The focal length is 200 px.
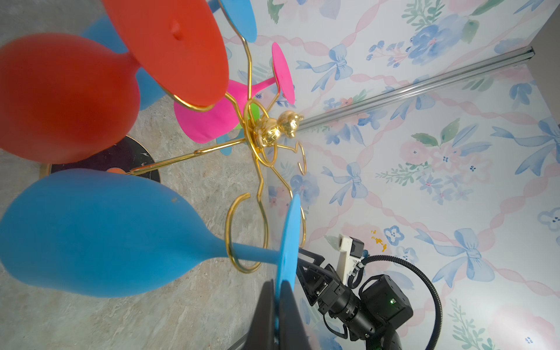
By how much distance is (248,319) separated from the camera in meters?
0.598

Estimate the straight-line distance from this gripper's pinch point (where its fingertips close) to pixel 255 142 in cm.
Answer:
13.8

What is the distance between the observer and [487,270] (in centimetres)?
57.5

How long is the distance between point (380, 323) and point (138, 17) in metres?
0.497

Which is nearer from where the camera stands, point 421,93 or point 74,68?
point 74,68

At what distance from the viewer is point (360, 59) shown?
2.064 ft

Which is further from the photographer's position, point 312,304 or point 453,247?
point 453,247

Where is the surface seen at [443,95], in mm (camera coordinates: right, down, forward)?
(622, -291, 725)

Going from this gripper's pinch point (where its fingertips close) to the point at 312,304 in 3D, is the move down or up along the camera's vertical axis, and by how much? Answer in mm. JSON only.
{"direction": "down", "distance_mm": 170}

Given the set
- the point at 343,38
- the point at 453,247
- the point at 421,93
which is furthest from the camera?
the point at 421,93

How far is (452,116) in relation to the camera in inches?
27.53

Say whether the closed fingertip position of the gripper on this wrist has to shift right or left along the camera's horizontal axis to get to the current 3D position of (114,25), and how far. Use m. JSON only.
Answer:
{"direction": "left", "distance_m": 0.058}

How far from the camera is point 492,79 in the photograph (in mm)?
672

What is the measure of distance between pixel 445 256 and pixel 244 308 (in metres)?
0.647

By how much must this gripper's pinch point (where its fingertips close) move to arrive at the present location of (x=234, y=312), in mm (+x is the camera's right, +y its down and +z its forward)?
(-113, 294, 454)

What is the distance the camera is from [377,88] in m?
0.761

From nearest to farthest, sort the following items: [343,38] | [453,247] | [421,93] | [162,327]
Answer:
[162,327], [343,38], [453,247], [421,93]

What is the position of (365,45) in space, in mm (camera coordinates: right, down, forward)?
(268, -375, 584)

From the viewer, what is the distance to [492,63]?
66.2 centimetres

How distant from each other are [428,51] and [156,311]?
3.177 feet

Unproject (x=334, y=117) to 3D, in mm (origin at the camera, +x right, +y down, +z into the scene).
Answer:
(260, -259, 871)

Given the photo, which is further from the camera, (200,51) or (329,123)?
(329,123)

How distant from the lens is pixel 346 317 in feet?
1.228

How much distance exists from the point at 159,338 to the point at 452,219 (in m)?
0.849

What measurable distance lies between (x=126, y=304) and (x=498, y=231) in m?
0.947

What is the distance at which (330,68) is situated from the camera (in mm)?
656

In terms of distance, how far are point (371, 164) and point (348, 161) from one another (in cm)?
9.0
